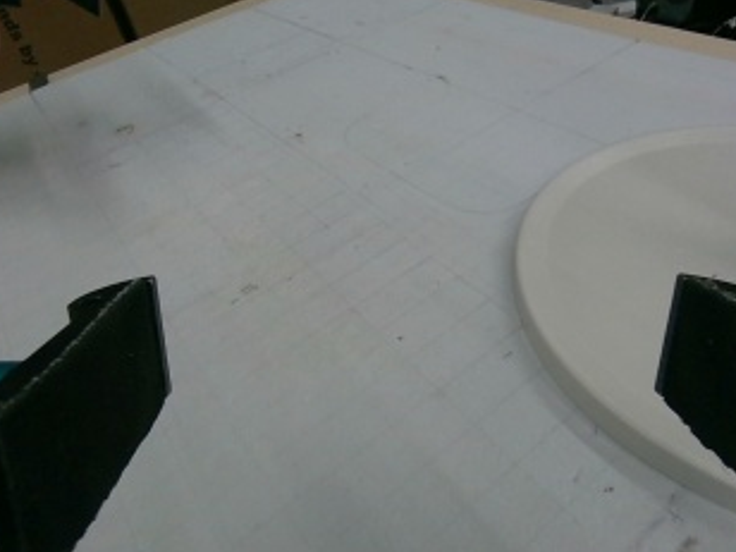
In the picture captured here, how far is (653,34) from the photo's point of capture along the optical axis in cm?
38.8

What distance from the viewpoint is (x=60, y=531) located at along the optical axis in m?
0.061

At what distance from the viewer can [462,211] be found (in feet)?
0.906

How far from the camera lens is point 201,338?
0.786 ft

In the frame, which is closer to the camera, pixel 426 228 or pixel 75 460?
pixel 75 460

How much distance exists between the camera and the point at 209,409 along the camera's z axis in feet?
0.694

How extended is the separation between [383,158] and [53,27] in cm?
180.0

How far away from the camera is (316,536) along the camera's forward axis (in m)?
0.171

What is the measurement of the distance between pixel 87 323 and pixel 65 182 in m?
0.351

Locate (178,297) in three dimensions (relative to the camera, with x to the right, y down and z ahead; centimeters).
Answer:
(-9.7, 1.1, 26.2)

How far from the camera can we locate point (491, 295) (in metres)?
0.232

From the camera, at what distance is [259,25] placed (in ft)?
1.759

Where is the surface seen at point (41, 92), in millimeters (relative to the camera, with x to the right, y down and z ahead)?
(-322, -182, 501)

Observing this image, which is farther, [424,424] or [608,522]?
[424,424]

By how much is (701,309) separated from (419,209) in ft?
0.671

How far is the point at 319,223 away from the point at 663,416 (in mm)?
185

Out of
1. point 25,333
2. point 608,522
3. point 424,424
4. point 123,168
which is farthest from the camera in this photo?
point 123,168

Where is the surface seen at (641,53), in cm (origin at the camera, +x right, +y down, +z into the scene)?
(19.4, -15.8, 37.1)

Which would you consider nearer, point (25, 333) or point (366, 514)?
point (366, 514)

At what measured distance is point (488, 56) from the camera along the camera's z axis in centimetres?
40.5

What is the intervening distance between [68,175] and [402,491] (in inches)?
13.17

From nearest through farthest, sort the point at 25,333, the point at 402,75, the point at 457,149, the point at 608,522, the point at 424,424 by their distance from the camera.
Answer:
the point at 608,522 → the point at 424,424 → the point at 25,333 → the point at 457,149 → the point at 402,75

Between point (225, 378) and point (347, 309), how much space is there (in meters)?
0.062
